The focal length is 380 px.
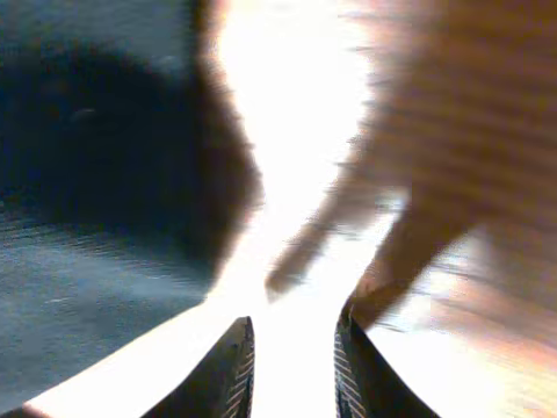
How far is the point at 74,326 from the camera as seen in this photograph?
12.9cm

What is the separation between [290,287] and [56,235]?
0.064 m

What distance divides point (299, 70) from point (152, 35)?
0.090 ft

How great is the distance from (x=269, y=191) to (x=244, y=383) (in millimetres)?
40

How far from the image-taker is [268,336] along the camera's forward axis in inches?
4.17

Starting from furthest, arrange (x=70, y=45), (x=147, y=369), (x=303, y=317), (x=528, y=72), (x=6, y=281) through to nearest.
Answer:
(x=147, y=369) → (x=6, y=281) → (x=303, y=317) → (x=70, y=45) → (x=528, y=72)

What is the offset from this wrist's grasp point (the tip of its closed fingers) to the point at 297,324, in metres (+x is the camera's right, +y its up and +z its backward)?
(0.001, 0.004, -0.004)

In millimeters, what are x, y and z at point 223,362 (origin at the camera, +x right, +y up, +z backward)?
(-10, -28, -70)

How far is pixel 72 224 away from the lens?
0.326 feet

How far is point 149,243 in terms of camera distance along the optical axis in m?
0.097

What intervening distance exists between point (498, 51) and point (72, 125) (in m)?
0.081

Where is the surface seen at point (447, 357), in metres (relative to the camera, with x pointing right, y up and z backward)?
(0.039, -0.034, -0.084)

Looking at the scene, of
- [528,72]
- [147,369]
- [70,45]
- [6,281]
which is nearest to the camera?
[528,72]

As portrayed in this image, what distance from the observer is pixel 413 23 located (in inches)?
2.07

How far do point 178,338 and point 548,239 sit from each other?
106mm

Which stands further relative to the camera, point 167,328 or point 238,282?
point 167,328

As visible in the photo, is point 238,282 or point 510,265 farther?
point 238,282

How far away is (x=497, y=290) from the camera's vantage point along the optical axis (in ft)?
0.230

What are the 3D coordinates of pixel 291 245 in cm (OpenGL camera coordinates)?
(0.3, -0.8, -8.4)

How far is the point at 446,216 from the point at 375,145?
0.018m

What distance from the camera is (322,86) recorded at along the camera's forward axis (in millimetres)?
63

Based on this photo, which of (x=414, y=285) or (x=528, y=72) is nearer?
(x=528, y=72)

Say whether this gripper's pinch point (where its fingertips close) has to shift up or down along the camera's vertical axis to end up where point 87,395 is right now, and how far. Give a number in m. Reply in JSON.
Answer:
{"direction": "down", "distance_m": 0.058}

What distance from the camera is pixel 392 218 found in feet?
0.233

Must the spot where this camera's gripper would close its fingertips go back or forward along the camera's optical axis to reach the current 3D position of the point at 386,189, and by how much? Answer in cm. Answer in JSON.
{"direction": "back", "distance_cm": 2.7}

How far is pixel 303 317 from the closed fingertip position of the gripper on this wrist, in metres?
0.007

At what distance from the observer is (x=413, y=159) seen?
6.3cm
